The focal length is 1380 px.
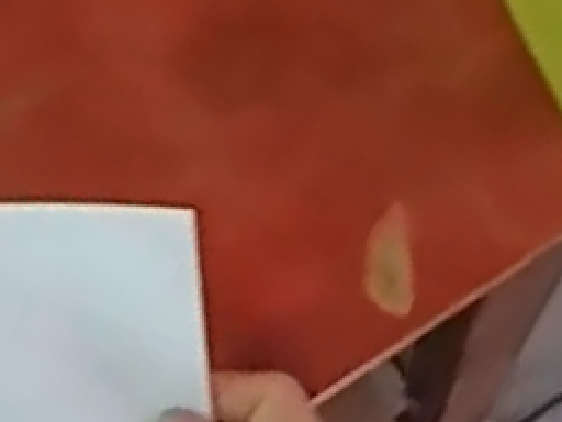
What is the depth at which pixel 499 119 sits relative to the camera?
21.71 inches

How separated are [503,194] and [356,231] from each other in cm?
6.0

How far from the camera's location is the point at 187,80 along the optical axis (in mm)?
570

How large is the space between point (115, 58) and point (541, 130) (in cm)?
17.7

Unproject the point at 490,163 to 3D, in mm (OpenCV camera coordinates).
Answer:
(83, -19, 546)

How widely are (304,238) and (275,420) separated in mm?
101

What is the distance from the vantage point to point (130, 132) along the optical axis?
56.2 centimetres

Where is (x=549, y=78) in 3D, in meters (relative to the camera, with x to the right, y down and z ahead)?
(0.107, -0.053, 0.548)

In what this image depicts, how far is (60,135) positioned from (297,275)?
0.374ft

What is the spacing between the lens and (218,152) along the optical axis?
558 mm

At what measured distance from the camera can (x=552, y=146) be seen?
54.8 cm

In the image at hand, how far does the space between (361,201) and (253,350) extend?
0.239ft

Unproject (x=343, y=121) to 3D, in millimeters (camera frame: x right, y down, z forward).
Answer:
(25, -36, 556)

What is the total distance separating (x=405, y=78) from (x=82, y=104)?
133 millimetres

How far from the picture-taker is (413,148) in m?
0.549

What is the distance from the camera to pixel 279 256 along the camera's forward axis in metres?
0.540

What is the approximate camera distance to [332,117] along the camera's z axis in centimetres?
55.8

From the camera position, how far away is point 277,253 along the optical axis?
0.541m
